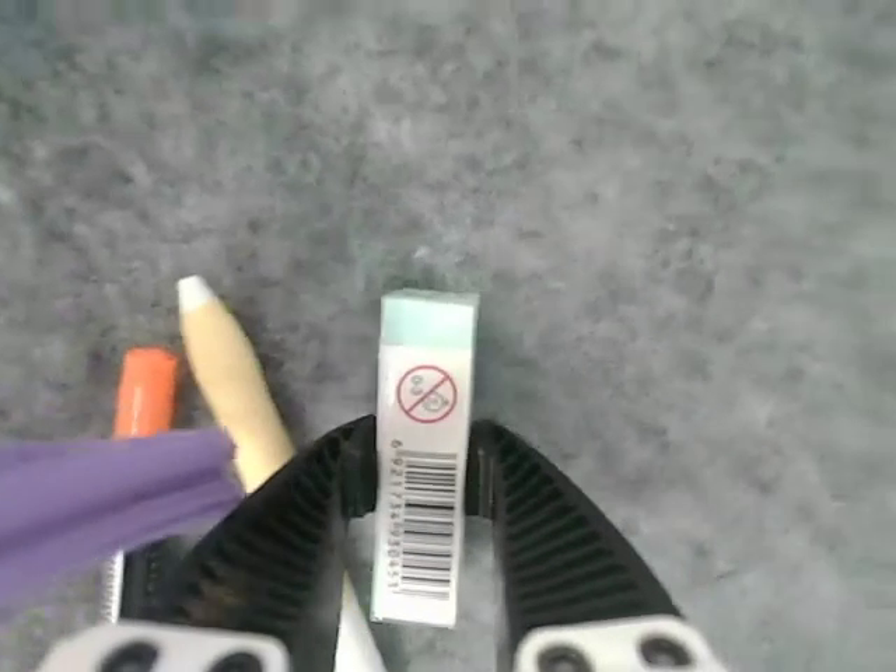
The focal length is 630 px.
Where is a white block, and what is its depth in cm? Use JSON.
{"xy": [427, 352], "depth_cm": 11.0}
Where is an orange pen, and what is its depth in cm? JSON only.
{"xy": [144, 391], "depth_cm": 11.7}
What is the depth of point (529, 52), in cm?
11.4
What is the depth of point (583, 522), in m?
0.098
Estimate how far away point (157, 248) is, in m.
0.121
